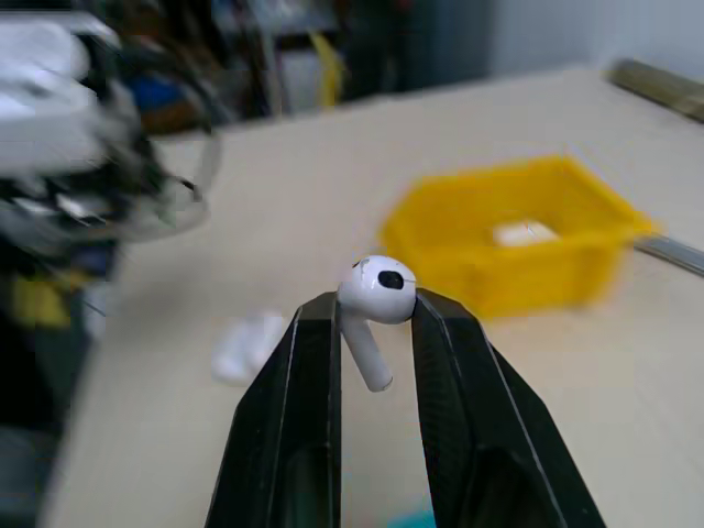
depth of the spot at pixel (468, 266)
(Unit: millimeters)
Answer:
299 millimeters
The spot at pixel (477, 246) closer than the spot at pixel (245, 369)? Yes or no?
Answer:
no
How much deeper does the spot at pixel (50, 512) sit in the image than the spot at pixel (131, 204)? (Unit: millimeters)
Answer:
65 millimeters
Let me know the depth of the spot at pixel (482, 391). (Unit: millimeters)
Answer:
63 millimeters
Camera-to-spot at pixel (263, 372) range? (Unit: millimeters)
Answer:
70 millimeters
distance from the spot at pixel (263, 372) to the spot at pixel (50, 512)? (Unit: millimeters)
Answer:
327 millimeters
